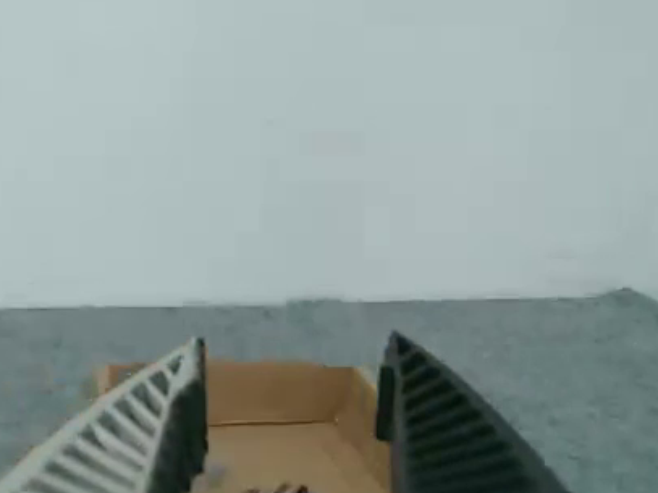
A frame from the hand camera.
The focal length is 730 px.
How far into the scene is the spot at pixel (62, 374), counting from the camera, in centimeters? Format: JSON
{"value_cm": 39.1}

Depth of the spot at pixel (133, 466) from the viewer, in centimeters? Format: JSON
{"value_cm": 9.0}

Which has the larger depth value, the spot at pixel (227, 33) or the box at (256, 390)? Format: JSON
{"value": "spot at pixel (227, 33)"}

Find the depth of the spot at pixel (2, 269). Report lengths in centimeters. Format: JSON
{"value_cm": 46.1}

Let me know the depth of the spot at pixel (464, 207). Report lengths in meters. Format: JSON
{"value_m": 0.634}

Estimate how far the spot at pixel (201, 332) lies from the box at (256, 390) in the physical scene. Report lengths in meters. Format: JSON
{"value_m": 0.086}

